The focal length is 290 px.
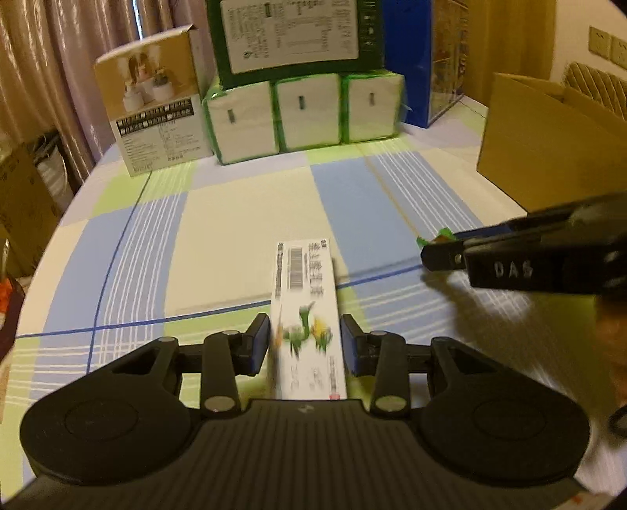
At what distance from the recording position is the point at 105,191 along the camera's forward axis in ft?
1.14

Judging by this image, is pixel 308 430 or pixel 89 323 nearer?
pixel 308 430

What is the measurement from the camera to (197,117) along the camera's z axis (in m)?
0.33

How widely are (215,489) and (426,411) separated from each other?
0.154ft

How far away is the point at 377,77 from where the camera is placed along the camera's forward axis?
312 mm

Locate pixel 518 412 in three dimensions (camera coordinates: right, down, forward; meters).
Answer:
(0.049, 0.038, 0.046)

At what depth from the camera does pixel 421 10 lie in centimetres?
27.6

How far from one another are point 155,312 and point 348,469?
20.8cm

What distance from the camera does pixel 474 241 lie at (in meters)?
0.14

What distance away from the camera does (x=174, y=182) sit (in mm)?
340

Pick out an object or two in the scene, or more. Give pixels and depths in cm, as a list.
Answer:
- dark green box (294, 35): 26.4 cm
- open brown cardboard box (548, 156): 20.0 cm
- beige product box (153, 101): 30.1 cm
- long white carton (308, 314): 15.5 cm

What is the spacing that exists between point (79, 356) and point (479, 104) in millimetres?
769

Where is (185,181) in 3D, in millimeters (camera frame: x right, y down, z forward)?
(-151, -85, 338)

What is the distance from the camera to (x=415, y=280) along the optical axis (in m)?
0.21

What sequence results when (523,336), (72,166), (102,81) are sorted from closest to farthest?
(523,336) → (102,81) → (72,166)

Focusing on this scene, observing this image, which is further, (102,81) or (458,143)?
(458,143)

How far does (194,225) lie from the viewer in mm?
276

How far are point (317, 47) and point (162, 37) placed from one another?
0.19 m
